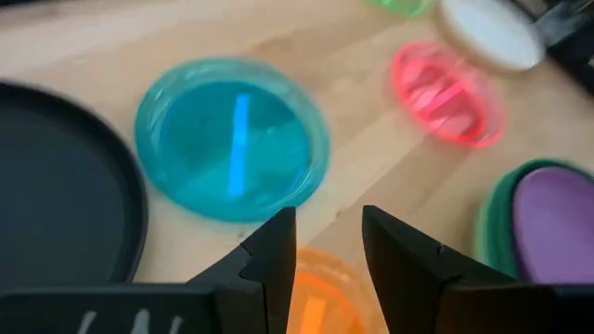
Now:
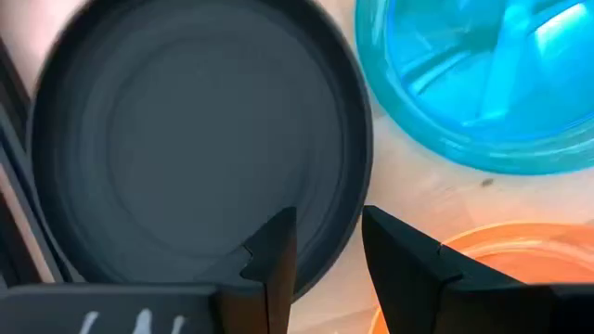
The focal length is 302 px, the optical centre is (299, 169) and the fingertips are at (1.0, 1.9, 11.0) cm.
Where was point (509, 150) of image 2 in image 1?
[251, 209]
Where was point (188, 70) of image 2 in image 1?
out of view
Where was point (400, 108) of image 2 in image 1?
[179, 190]
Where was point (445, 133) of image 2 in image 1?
[210, 204]
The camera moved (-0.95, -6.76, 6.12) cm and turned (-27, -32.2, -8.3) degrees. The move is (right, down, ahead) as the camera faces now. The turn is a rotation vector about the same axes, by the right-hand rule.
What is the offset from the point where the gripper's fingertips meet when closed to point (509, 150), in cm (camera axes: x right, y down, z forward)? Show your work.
In image 1: (251, 209)
Lens distortion: small
Corrected for the turn = (251, 209) rotated by (27, 32.2, 8.3) degrees = (439, 62)
Parallax in y = 62 − 150 = -88 px
Pixels from centre = 62 − 169 = -107 px
Depth = (focal length × move down − pixels from centre × move ahead) ÷ parallax = (302 × (-6.76) − (-107) × 6.12) ÷ (-88) = (-2041.52 − (-654.84)) ÷ (-88) = -1386.68 ÷ (-88) = 15.8 cm
Right of the camera ≈ 11.2 cm
Down from the camera ≈ -1.0 cm
Offset = (right, down, depth) − fingertips = (11.2, -1.0, 15.8) − (1.0, 1.9, 11.0) = (10.2, -2.9, 4.8) cm
Between the fingers? no
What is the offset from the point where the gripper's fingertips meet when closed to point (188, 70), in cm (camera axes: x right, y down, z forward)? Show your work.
In image 1: out of view, so can't triangulate
Depth by eye ≈ 18.4 cm
Right of the camera = (x − centre x) × depth ÷ focal length = (188 − 299) × 18.4 ÷ 302 = -6.8 cm
Down from the camera = (y − centre y) × depth ÷ focal length = (70 − 169) × 18.4 ÷ 302 = -6.0 cm
Offset = (right, down, depth) − fingertips = (-6.8, -6.0, 18.4) − (1.0, 1.9, 11.0) = (-7.8, -7.9, 7.4) cm
Between the fingers? no
